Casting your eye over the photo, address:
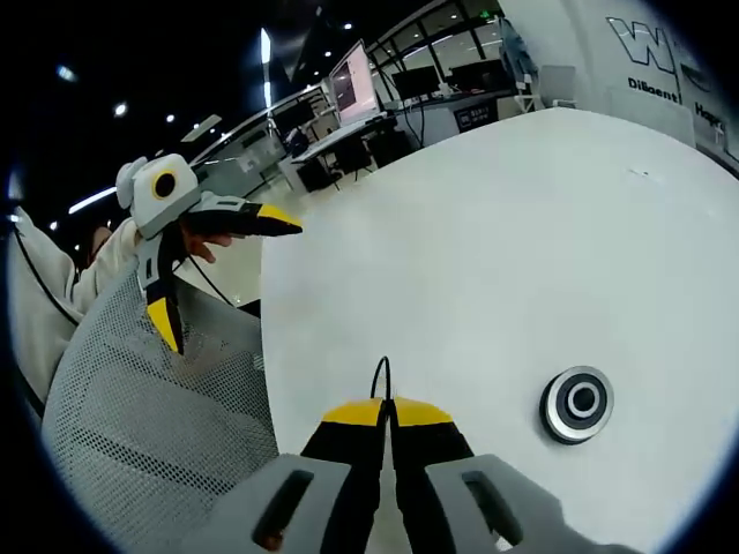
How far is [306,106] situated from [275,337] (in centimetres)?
382.7

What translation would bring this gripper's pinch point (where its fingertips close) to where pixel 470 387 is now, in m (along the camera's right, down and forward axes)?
(0.050, 0.002, 0.007)

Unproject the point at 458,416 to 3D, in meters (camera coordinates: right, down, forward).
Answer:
(0.045, 0.078, 0.123)

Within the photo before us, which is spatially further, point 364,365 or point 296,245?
point 296,245

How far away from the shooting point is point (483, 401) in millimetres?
123

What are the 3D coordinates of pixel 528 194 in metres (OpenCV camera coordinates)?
(0.179, -0.109, 0.247)

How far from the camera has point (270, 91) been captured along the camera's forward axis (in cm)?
344.1

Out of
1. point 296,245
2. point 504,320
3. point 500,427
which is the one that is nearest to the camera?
point 500,427

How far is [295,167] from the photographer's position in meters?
3.408

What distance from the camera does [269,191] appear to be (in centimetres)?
485.7

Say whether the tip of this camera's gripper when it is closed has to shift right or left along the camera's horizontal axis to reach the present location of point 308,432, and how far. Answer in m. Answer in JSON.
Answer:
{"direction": "left", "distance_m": 0.057}

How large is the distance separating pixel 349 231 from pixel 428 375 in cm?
24.8

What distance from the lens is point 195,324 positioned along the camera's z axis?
0.201 meters

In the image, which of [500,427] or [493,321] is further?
[493,321]

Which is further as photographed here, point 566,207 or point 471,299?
point 566,207

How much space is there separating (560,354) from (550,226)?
14.0cm

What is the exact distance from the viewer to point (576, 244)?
0.168m

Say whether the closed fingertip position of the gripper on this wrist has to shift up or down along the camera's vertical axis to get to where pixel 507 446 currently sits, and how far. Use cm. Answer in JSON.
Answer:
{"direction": "down", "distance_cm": 2.6}

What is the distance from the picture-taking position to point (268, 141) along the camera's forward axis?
4196 mm

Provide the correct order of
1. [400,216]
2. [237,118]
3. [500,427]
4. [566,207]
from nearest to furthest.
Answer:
1. [500,427]
2. [566,207]
3. [400,216]
4. [237,118]

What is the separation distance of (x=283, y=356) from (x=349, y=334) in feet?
0.239

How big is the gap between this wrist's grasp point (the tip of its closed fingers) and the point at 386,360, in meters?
0.045

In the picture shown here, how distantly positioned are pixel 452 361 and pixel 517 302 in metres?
0.066

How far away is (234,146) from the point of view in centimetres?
409.4

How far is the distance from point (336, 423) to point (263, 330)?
21.5cm

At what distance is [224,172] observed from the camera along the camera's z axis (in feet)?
13.835

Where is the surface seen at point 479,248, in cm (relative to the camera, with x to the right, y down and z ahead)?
(9.2, -3.3, 21.5)
